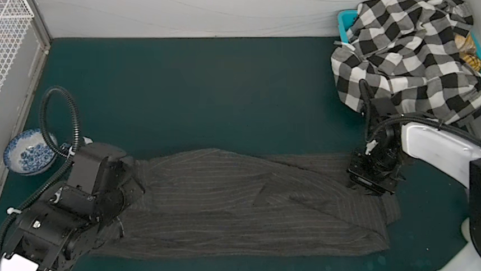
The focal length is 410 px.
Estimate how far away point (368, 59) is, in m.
1.068
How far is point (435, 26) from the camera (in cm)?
108.3
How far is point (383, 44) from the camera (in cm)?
108.2
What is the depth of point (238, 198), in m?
0.869
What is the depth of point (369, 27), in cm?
114.3
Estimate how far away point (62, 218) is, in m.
0.495
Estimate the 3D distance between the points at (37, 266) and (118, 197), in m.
0.178
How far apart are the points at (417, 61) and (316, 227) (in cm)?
50.9
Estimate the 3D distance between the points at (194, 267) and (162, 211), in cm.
14.4
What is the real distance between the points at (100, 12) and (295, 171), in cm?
72.6
